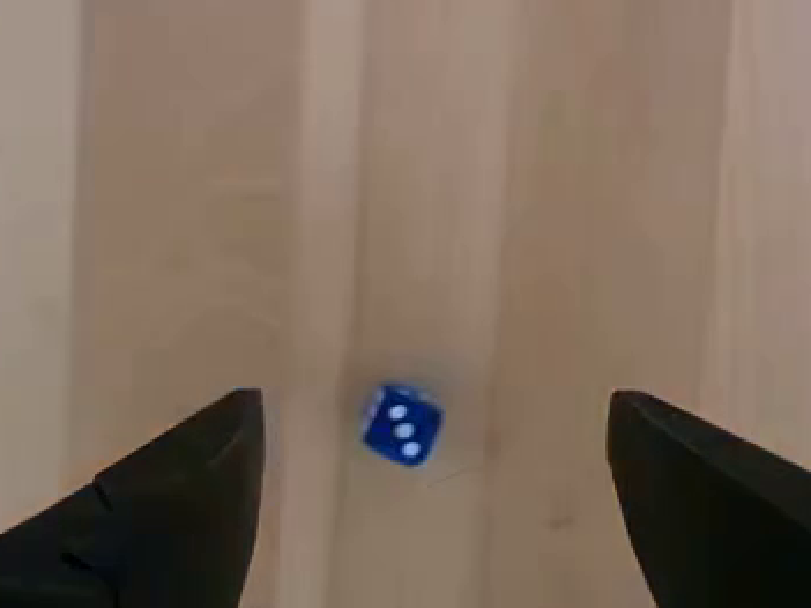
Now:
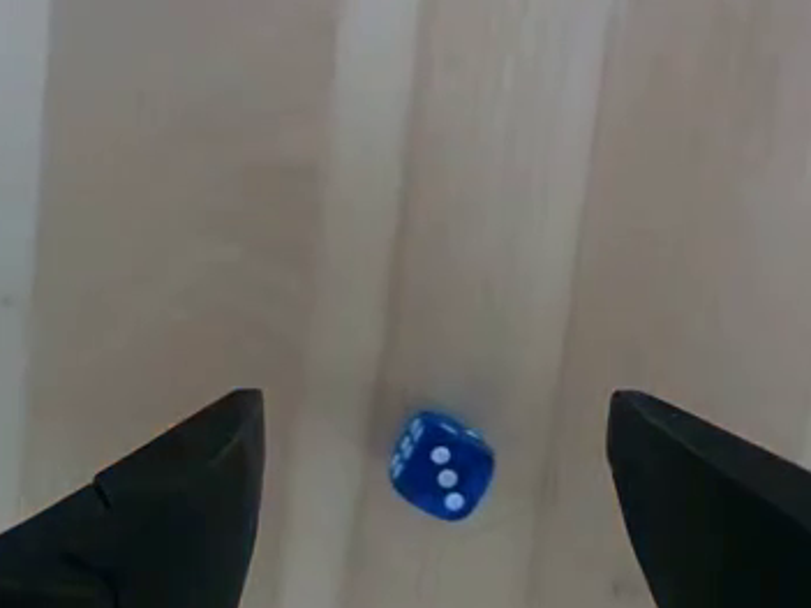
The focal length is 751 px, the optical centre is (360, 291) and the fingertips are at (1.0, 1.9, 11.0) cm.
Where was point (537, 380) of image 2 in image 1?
[476, 353]
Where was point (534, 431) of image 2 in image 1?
[476, 393]
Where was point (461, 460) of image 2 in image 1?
[416, 416]
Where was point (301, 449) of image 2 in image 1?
[290, 420]
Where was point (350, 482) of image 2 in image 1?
[329, 443]
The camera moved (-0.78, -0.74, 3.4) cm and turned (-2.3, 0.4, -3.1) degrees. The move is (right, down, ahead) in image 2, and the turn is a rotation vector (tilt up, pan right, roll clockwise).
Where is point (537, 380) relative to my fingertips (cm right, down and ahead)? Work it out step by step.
In image 1: (476, 353)
Lens distortion: small
With the camera's turn undone = (476, 353) rotated by (2.3, -0.4, 3.1) degrees = (468, 329)
Disparity in x = 468 - 537 = -69 px
Pixels from centre = 468 - 360 = 108 px
Depth = (focal length * move right - pixels from centre * move ahead) / disparity = (751 * (-0.78) - 108 * 3.4) / (-69) = (-585.78 - 367.2) / (-69) = -952.98 / (-69) = 13.8 cm
Right of the camera = (x - centre x) * depth / focal length = (537 - 360) * 13.8 / 751 = 3.3 cm
Down from the camera = (y - centre y) * depth / focal length = (380 - 291) * 13.8 / 751 = 1.6 cm
Offset = (right, down, depth) - fingertips = (3.3, 1.6, 13.8) - (1.0, 1.9, 11.0) = (2.3, -0.3, 2.8) cm
Would closing now pinch that exact spot? no
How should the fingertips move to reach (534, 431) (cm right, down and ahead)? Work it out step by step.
In image 1: (476, 393)
Lens distortion: small
With the camera's turn undone = (476, 393) rotated by (2.3, -0.4, 3.1) degrees = (465, 368)
Disparity in x = 465 - 534 = -69 px
Pixels from centre = 465 - 360 = 105 px
Depth = (focal length * move right - pixels from centre * move ahead) / disparity = (751 * (-0.78) - 105 * 3.4) / (-69) = (-585.78 - 357) / (-69) = -942.78 / (-69) = 13.7 cm
Right of the camera = (x - centre x) * depth / focal length = (534 - 360) * 13.7 / 751 = 3.2 cm
Down from the camera = (y - centre y) * depth / focal length = (431 - 291) * 13.7 / 751 = 2.6 cm
Offset = (right, down, depth) - fingertips = (3.2, 2.6, 13.7) - (1.0, 1.9, 11.0) = (2.2, 0.7, 2.7) cm
Would closing now pinch that exact spot? no
